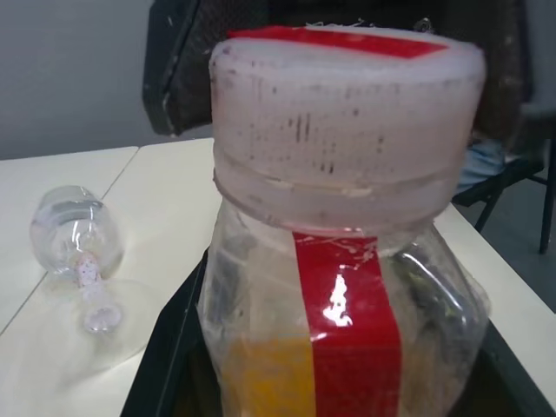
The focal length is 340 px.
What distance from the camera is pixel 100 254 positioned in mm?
312

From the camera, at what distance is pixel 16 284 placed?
312 millimetres

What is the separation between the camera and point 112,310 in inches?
10.67

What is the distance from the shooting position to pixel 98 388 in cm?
22.0

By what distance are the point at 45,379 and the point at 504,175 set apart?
1.157 m

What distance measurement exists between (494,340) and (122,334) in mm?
253

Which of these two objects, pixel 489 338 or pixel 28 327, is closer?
pixel 489 338

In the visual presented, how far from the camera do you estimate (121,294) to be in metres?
0.283

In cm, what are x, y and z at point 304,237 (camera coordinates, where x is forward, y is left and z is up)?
(6.1, -0.5, -0.5)

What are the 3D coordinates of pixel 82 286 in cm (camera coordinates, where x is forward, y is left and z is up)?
(29.5, 17.0, -6.6)

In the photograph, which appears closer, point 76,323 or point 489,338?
point 489,338

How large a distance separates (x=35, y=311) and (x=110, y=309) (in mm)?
67

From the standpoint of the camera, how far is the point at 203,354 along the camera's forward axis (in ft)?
0.200

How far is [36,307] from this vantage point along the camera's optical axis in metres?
0.283

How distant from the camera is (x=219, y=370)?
62 millimetres

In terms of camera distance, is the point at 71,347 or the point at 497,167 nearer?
the point at 71,347

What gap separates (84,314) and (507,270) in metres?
0.343
